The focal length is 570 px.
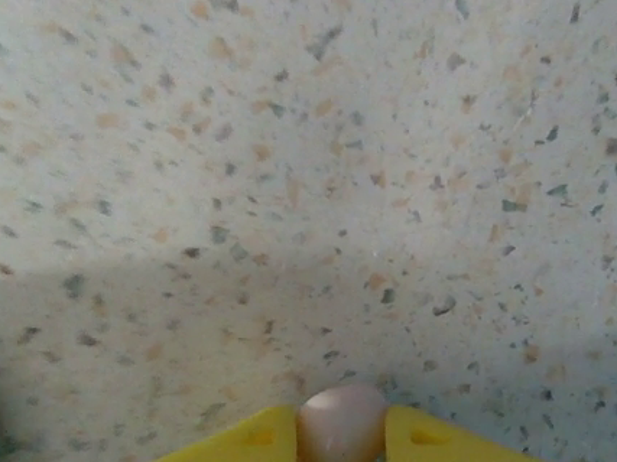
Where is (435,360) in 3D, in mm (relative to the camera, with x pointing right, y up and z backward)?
(23, -24, -104)

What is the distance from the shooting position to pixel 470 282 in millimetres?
102

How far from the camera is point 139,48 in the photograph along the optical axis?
9.4cm

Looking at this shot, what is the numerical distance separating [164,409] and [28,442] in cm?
2.5

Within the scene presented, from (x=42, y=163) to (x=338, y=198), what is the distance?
50mm

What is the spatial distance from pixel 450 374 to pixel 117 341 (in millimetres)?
60

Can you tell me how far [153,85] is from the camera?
95mm

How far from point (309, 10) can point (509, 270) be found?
0.057m

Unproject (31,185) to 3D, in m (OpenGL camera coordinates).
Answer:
(-0.046, 0.008, -0.096)

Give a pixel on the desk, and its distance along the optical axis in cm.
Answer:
(331,93), 9.6 cm

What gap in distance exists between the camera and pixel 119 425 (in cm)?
10.3

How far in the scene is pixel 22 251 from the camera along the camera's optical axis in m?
0.098

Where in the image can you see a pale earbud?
(340, 422)

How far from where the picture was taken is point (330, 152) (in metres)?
0.097

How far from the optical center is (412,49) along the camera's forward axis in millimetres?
95

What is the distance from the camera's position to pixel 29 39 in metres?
0.093
